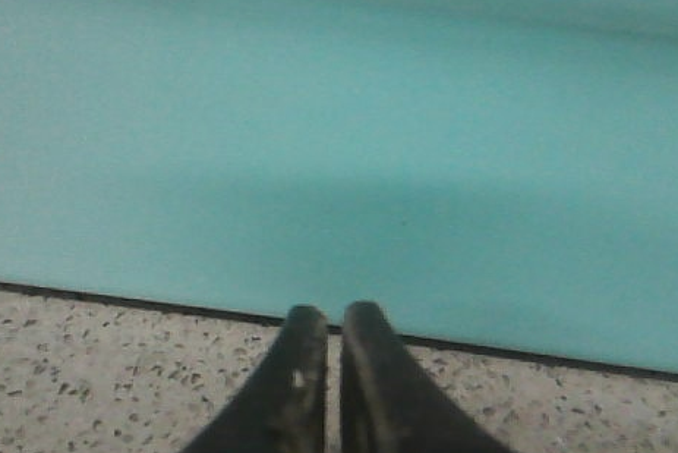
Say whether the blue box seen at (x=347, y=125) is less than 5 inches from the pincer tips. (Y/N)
Y

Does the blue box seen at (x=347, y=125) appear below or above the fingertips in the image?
above

